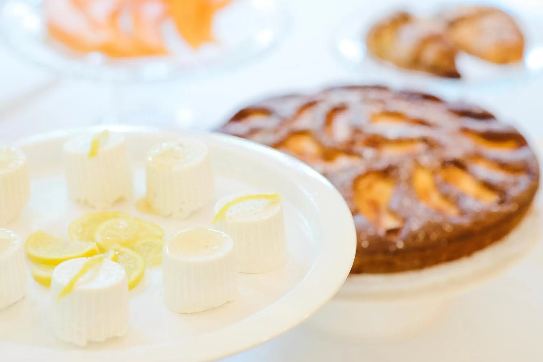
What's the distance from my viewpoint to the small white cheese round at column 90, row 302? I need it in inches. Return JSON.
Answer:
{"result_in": 22.4}
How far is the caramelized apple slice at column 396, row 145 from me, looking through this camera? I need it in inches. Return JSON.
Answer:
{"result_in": 34.3}
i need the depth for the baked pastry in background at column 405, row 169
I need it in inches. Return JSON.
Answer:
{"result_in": 33.0}
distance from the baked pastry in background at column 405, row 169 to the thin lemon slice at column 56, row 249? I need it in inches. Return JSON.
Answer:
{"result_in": 13.2}
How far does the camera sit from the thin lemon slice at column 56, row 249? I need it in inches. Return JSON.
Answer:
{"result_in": 24.3}
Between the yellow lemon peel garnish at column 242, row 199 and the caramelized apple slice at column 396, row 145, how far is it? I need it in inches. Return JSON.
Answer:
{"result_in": 10.5}
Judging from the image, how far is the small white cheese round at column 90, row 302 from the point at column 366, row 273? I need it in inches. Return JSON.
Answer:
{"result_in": 10.8}
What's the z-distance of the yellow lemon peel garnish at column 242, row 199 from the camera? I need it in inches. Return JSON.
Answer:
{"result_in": 25.3}
